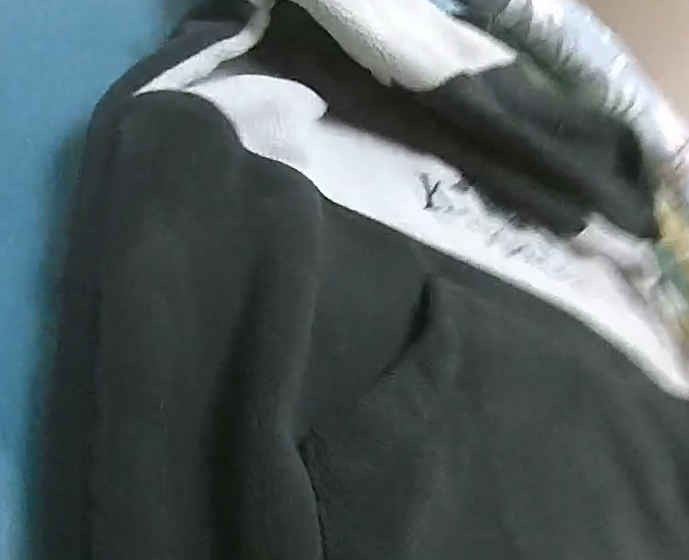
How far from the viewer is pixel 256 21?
0.232 meters

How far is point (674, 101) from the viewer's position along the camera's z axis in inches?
101.59

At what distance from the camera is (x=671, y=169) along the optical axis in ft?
3.083

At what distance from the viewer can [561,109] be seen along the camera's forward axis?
35.5cm

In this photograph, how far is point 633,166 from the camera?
0.391 meters

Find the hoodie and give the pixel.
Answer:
[378, 475]
